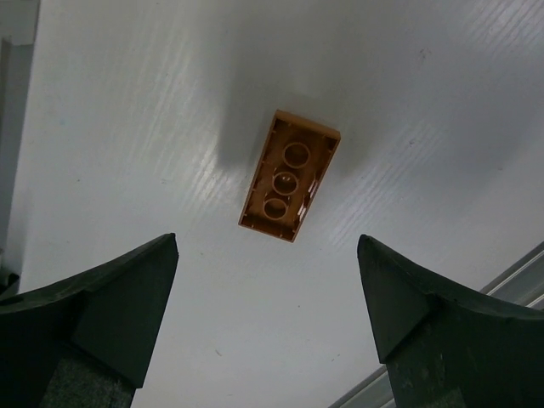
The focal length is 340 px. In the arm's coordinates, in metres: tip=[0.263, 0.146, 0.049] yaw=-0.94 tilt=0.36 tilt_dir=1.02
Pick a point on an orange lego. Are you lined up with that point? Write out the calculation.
Orange lego: at (289, 176)
Spot straight below the gripper: (276, 210)
Offset right in the image ≈ 0.006 m
Offset up in the image ≈ 0.019 m
Image right, in the arm's axes = (cos(yaw), sin(yaw)) = (cos(-0.94), sin(-0.94)) = (0.590, -0.808)
Image up, in the arm's axes = (-sin(yaw), cos(yaw)) = (0.808, 0.590)
Move = offset right × image right + offset up × image up = 0.006 × (0.590, -0.808) + 0.019 × (0.808, 0.590) = (0.019, 0.006) m
New position = tip + move = (0.263, 0.146) + (0.019, 0.006) = (0.282, 0.152) m
Length of the move = √(0.019² + 0.006²) = 0.01992 m
Lined up (within 0.02 m)? 0.01992 < 0.02, so yes
